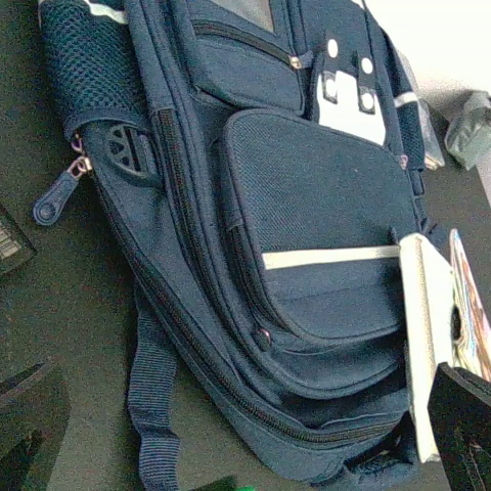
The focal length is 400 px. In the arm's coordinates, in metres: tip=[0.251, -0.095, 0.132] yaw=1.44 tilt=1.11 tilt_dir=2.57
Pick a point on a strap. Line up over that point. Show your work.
Strap: pixel (151, 399)
Going straight down, the gripper lands at: (67, 420)
Error right in the picture ≈ 0.040 m
Error up in the picture ≈ 0.013 m
Picture right, in the arm's axes = (cos(yaw), sin(yaw)) = (cos(1.44), sin(1.44)) = (0.130, 0.991)
Picture up, in the arm's axes = (-sin(yaw), cos(yaw)) = (-0.991, 0.130)
Move = error right × picture right + error up × picture up = 0.040 × (0.130, 0.991) + 0.013 × (-0.991, 0.130) = (-0.008, 0.041) m
New position = tip + move = (0.251, -0.095) + (-0.008, 0.041) = (0.243, -0.054) m
Length of the move = √((-0.008)² + 0.041²) = 0.042 m
Lined up to begin with (within 0.02 m)? 0.042 ≥ 0.02, so no
